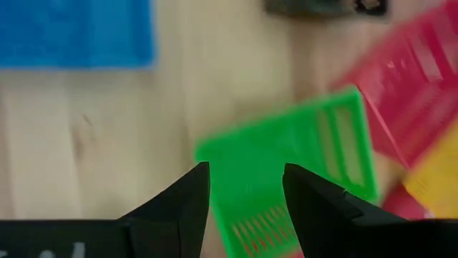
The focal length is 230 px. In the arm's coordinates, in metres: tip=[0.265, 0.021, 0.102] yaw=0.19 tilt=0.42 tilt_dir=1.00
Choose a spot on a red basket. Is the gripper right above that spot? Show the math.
Red basket: pixel (404, 76)
Spot straight below the gripper: (205, 143)
Gap right in the picture ≈ 0.244 m
Gap up in the picture ≈ 0.073 m
Picture right, in the arm's axes = (cos(yaw), sin(yaw)) = (cos(0.19), sin(0.19)) = (0.982, 0.189)
Picture up, in the arm's axes = (-sin(yaw), cos(yaw)) = (-0.189, 0.982)
Move = gap right × picture right + gap up × picture up = 0.244 × (0.982, 0.189) + 0.073 × (-0.189, 0.982) = (0.226, 0.118) m
Goal = tip + move = (0.265, 0.021) + (0.226, 0.118) = (0.491, 0.139) m
Distance to move = √(0.226² + 0.118²) = 0.255 m
Lined up (within 0.02 m)? 0.255 ≥ 0.02, so no
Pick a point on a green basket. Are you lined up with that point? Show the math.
Green basket: pixel (313, 137)
Spot straight below the gripper: (205, 143)
Gap right in the picture ≈ 0.114 m
Gap up in the picture ≈ 0.003 m
Picture right, in the arm's axes = (cos(yaw), sin(yaw)) = (cos(0.19), sin(0.19)) = (0.982, 0.189)
Picture up, in the arm's axes = (-sin(yaw), cos(yaw)) = (-0.189, 0.982)
Move = gap right × picture right + gap up × picture up = 0.114 × (0.982, 0.189) + 0.003 × (-0.189, 0.982) = (0.111, 0.024) m
Goal = tip + move = (0.265, 0.021) + (0.111, 0.024) = (0.376, 0.045) m
Distance to move = √(0.111² + 0.024²) = 0.114 m
Lined up (within 0.02 m)? 0.114 ≥ 0.02, so no
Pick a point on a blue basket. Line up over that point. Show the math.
Blue basket: pixel (67, 34)
Spot straight below the gripper: (205, 143)
Gap right in the picture ≈ -0.107 m
Gap up in the picture ≈ 0.089 m
Picture right, in the arm's axes = (cos(yaw), sin(yaw)) = (cos(0.19), sin(0.19)) = (0.982, 0.189)
Picture up, in the arm's axes = (-sin(yaw), cos(yaw)) = (-0.189, 0.982)
Move = gap right × picture right + gap up × picture up = -0.107 × (0.982, 0.189) + 0.089 × (-0.189, 0.982) = (-0.122, 0.067) m
Goal = tip + move = (0.265, 0.021) + (-0.122, 0.067) = (0.143, 0.088) m
Distance to move = √((-0.122)² + 0.067²) = 0.139 m
Already lined up (within 0.02 m)? 0.139 ≥ 0.02, so no
